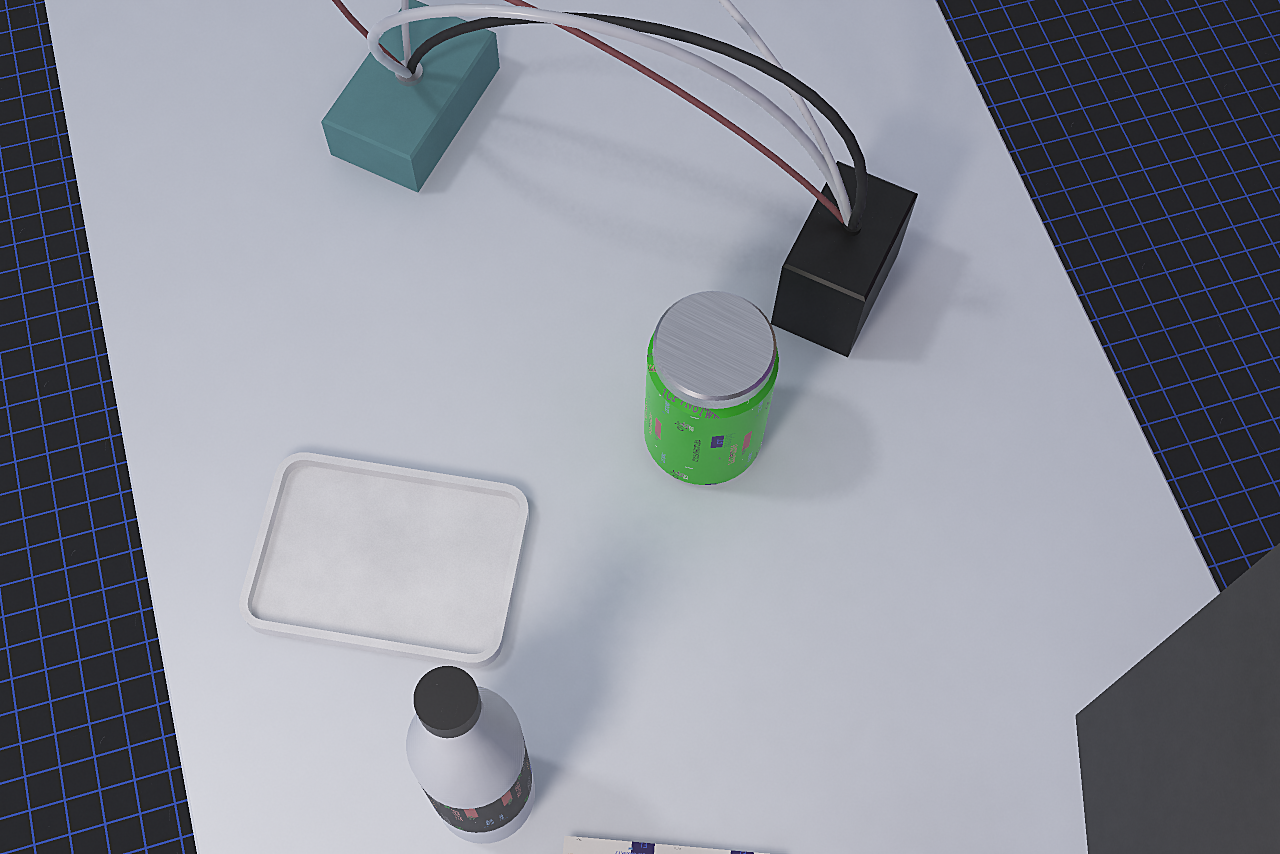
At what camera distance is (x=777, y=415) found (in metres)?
1.01

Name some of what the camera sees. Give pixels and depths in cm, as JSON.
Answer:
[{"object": "jar", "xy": [709, 387], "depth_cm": 87.1}]

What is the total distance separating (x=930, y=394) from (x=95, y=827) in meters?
1.16

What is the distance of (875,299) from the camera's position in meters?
1.04

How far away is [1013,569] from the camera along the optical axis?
96.5cm

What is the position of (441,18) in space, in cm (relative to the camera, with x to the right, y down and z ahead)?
(-14.3, -29.4, 108.4)

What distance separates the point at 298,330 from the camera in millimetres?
1028

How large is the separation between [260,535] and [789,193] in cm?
43.9

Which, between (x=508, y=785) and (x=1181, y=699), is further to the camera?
(x=508, y=785)

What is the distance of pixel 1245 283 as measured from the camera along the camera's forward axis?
2.01 m

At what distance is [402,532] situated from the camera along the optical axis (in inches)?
38.03

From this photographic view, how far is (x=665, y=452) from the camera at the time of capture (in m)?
0.96

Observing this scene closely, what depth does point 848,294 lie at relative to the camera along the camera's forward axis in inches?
37.59

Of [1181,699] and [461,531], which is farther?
[461,531]

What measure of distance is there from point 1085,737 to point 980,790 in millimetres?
103

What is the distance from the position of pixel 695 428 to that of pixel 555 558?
0.14 metres

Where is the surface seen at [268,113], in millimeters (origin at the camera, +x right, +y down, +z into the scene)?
(-272, -229, 1101)

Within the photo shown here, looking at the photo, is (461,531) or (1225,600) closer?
(1225,600)
